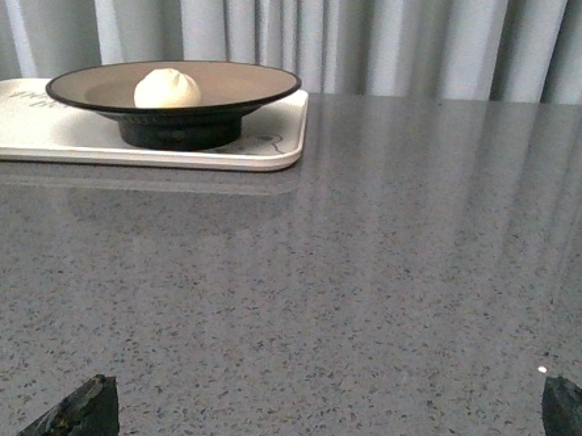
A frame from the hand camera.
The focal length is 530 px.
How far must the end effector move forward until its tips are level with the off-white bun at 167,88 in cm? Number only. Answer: 38
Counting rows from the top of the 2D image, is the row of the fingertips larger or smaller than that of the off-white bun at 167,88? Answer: larger
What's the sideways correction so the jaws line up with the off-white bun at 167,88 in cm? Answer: left by 10
